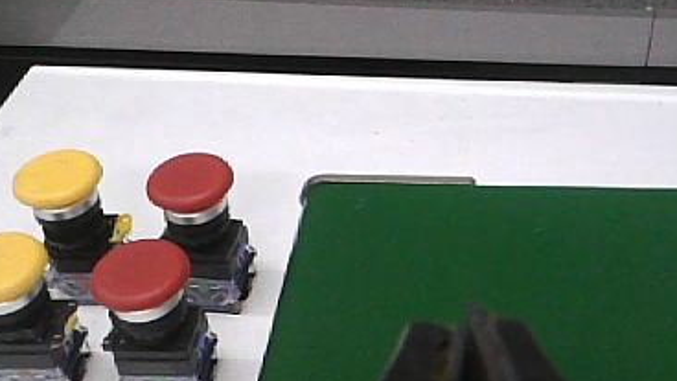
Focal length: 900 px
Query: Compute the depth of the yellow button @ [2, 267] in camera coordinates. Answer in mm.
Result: 363
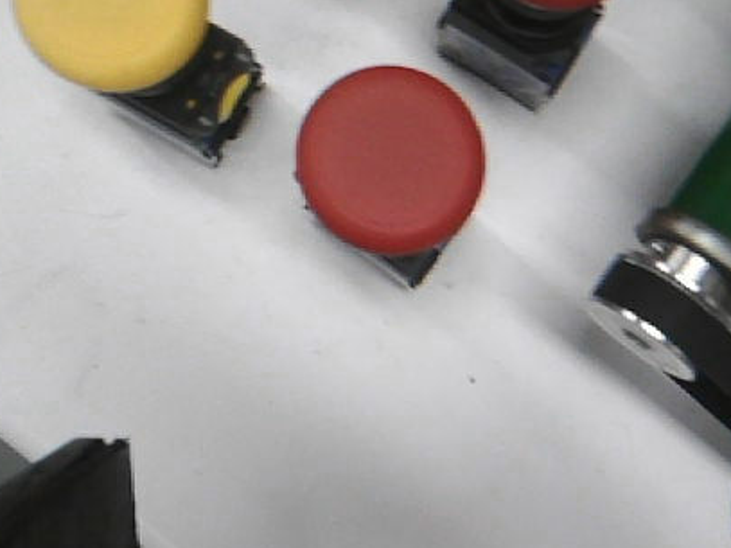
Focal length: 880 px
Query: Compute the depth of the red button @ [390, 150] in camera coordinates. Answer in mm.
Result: 177
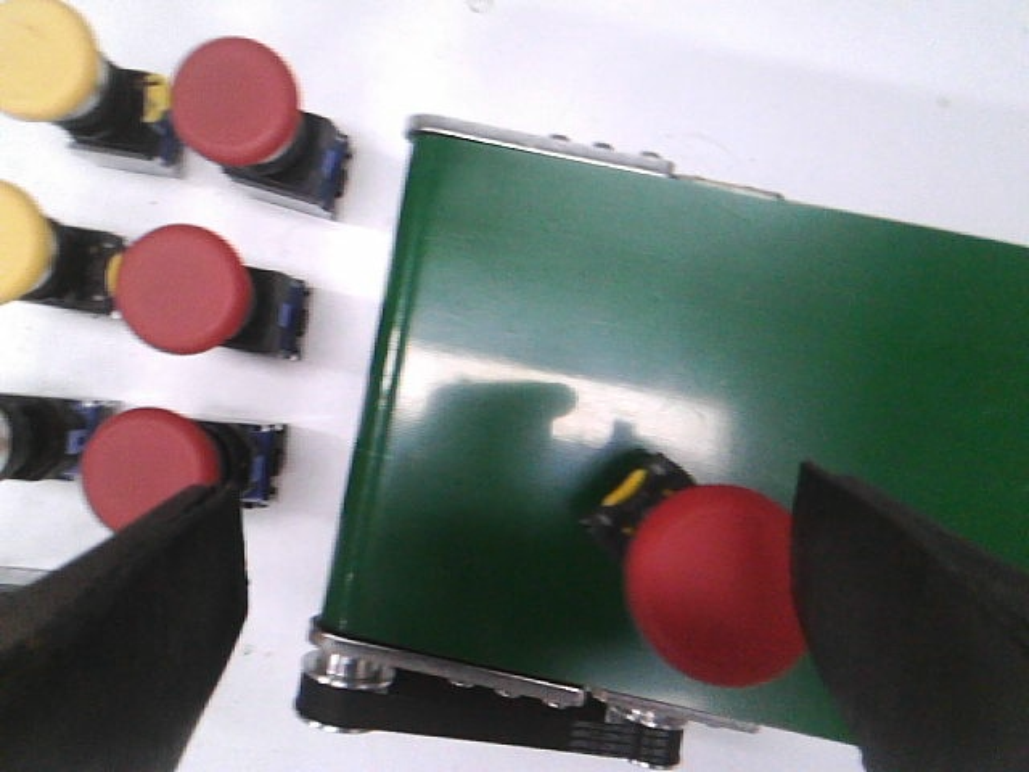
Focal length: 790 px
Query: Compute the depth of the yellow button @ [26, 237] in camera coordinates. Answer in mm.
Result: 229
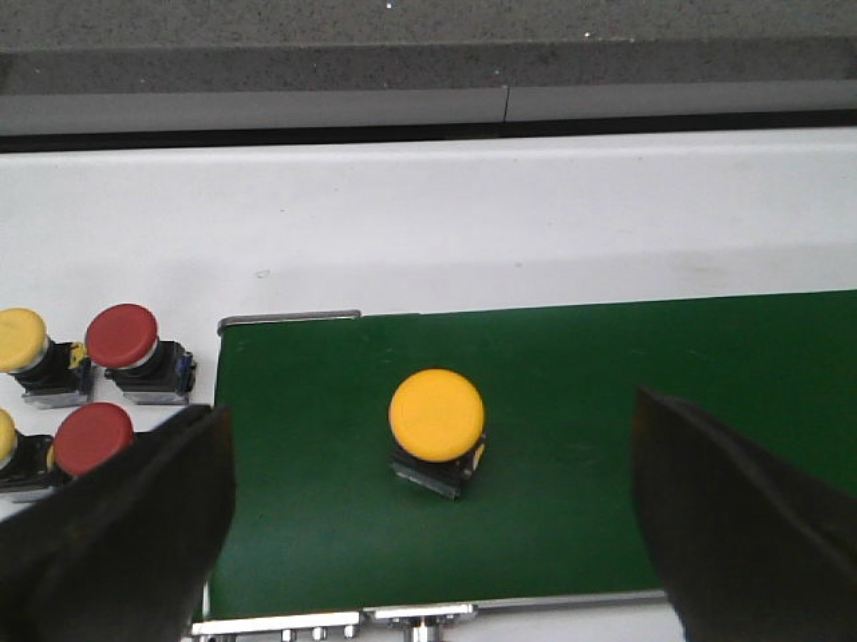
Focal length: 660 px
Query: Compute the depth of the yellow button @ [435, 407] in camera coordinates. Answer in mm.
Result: 287
